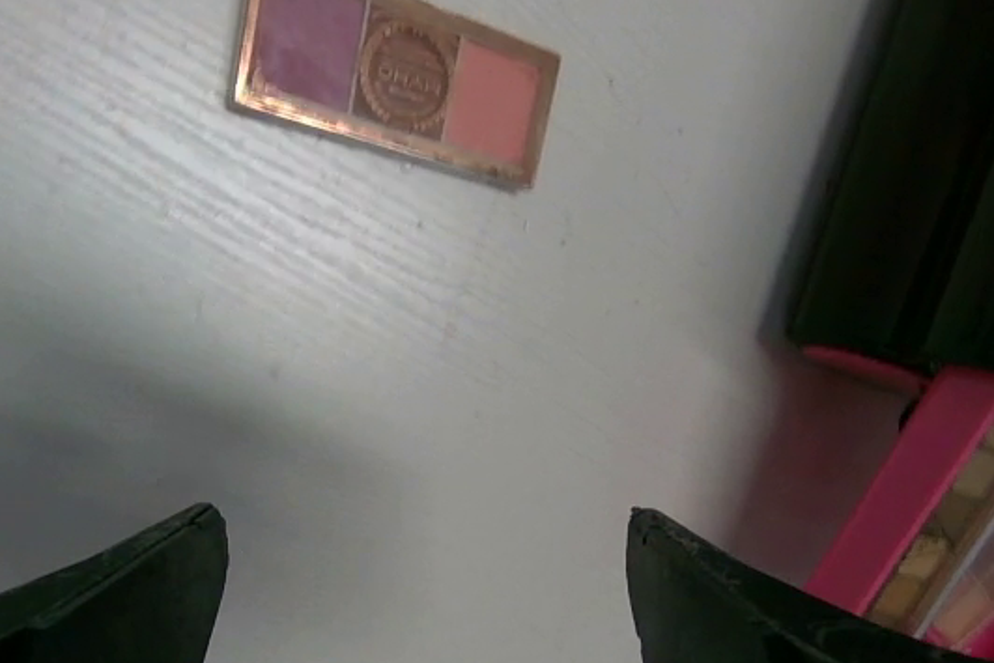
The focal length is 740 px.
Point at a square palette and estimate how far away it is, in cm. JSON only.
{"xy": [365, 64], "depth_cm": 22.9}
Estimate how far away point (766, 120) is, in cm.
30.5
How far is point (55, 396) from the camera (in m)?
0.223
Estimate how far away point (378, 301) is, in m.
0.257
